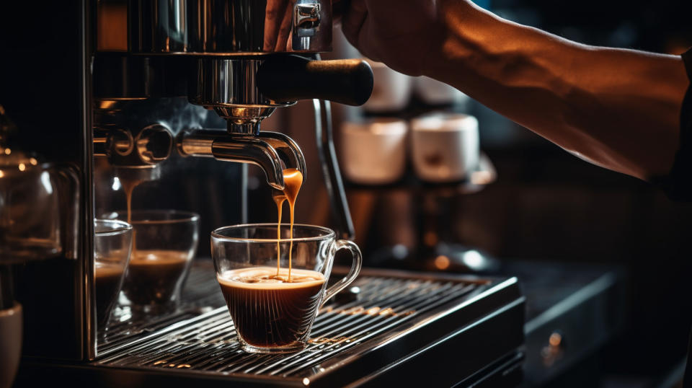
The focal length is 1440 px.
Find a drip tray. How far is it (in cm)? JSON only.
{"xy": [342, 340], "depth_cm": 85.3}
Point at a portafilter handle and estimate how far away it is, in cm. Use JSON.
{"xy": [316, 80], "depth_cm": 82.3}
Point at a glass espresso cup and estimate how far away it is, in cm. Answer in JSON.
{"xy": [272, 284], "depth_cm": 83.6}
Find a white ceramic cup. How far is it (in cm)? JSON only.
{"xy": [444, 146], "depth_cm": 159.3}
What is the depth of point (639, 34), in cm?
209.5
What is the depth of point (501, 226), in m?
2.173
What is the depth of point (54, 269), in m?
0.821
